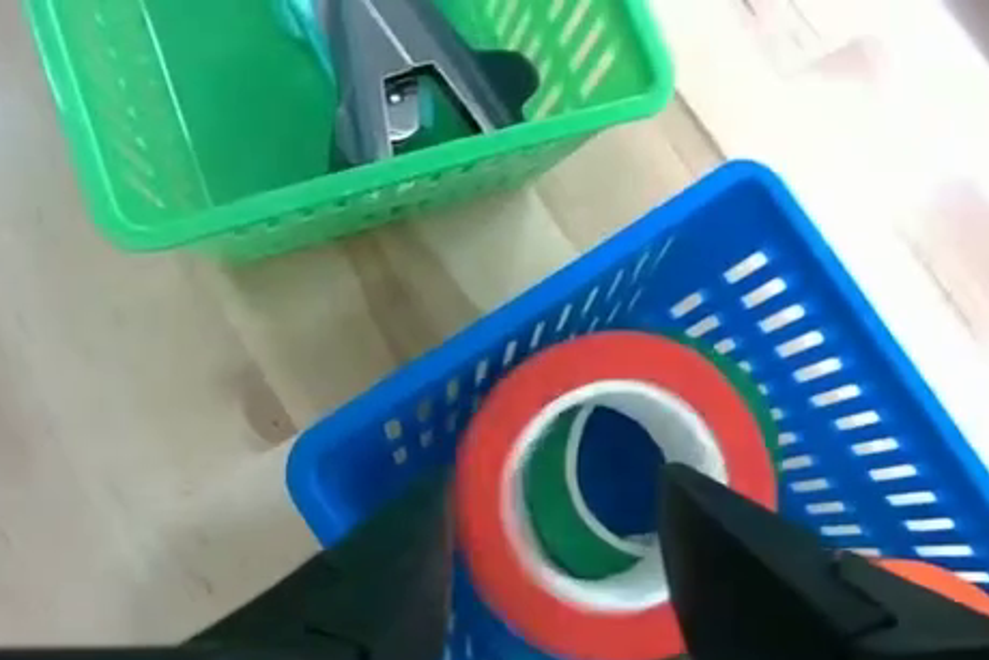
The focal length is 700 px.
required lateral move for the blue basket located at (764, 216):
right
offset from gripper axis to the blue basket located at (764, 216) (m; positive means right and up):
(0.037, 0.040)
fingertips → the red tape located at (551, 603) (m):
0.015
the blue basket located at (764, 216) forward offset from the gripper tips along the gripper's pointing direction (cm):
3.4
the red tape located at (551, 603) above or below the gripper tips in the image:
below
